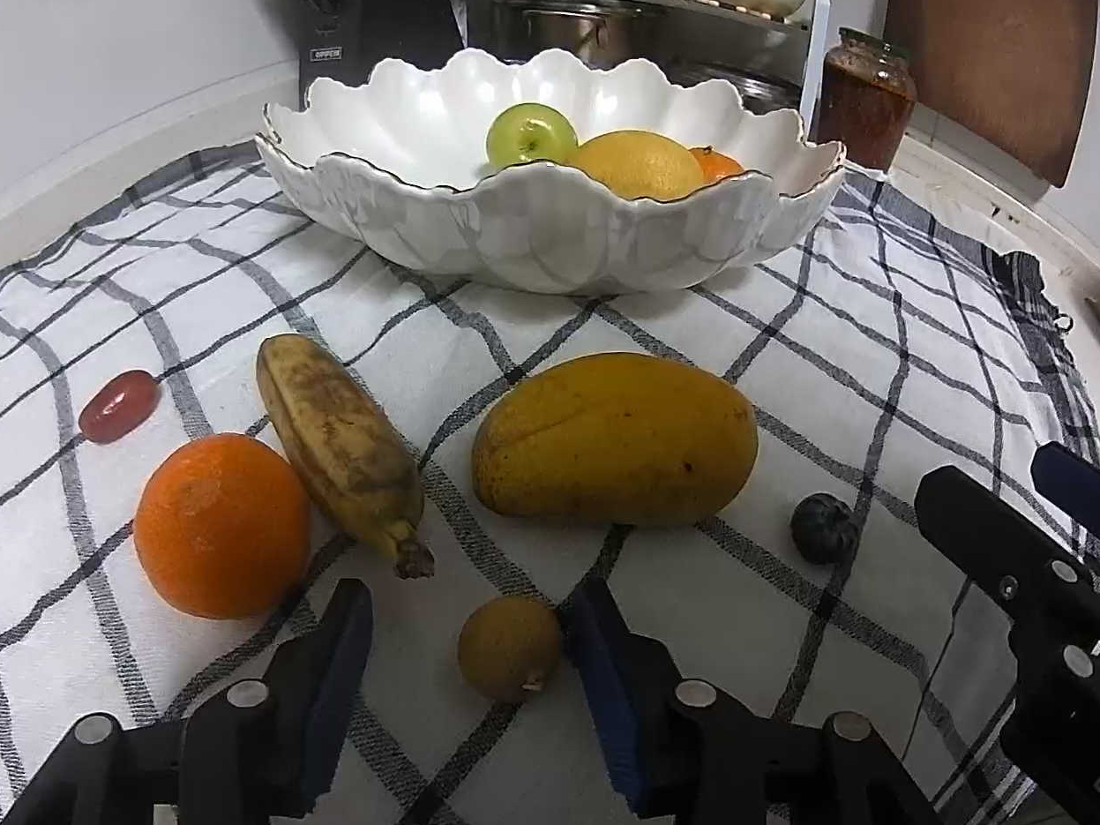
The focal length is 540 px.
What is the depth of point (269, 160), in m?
0.180
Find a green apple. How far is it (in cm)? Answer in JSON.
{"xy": [532, 131], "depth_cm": 23.7}
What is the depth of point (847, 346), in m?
0.193
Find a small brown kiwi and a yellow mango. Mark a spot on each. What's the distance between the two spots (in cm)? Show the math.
Small brown kiwi: at (508, 648), depth ≈ 10.4 cm
Yellow mango: at (610, 438), depth ≈ 12.3 cm
Difference in the image plane ≈ 5.0 cm
Depth difference = 12.3 - 10.4 = 1.9 cm
Straight-line distance = sqrt(difference in the image plane^2 + depth difference^2) = sqrt(5.0^2 + 1.9^2) = 5.3 cm
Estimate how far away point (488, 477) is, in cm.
13.4
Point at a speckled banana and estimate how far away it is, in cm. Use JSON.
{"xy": [355, 469], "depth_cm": 12.7}
